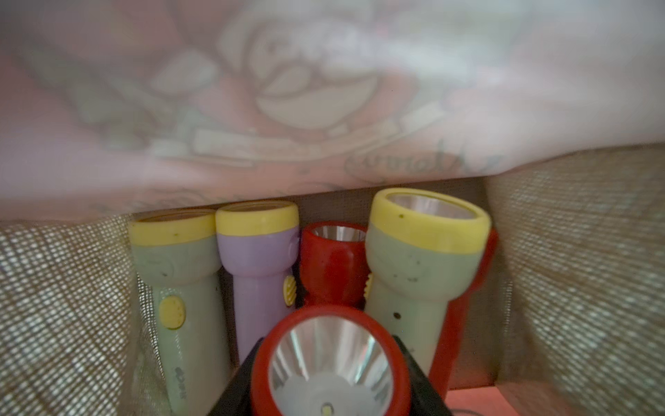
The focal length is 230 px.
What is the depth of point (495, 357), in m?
0.164
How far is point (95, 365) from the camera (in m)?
0.093
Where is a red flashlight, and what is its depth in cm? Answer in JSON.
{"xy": [329, 363], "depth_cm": 7.7}
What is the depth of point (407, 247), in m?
0.089
